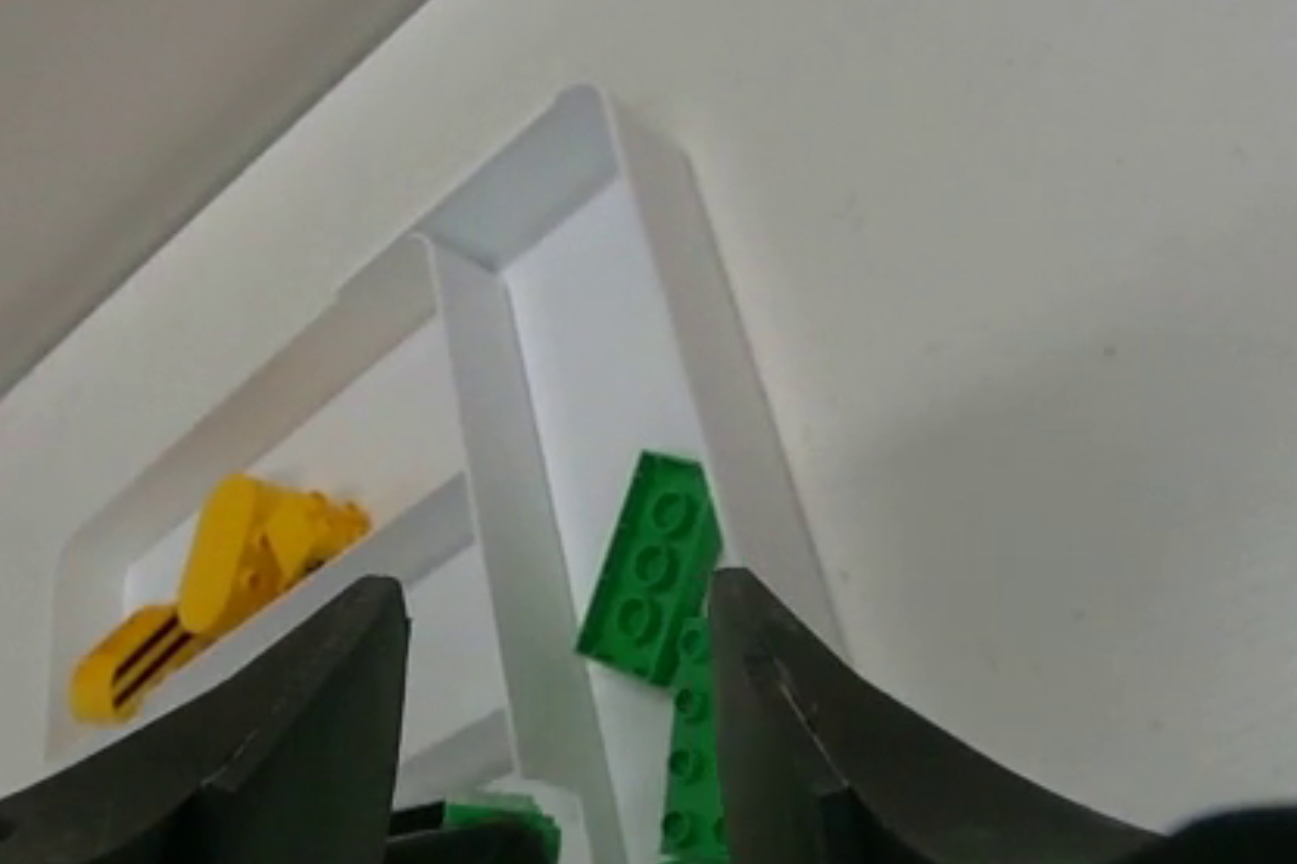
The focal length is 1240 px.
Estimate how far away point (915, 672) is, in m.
0.30
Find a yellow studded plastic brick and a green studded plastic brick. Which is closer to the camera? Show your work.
Yellow studded plastic brick: at (144, 650), depth: about 47.6 cm
Green studded plastic brick: at (665, 547), depth: about 35.1 cm
Compare the depths: 35.1 < 47.6
Closer to the camera: green studded plastic brick
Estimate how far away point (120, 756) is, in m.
0.09
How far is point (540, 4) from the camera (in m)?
0.50
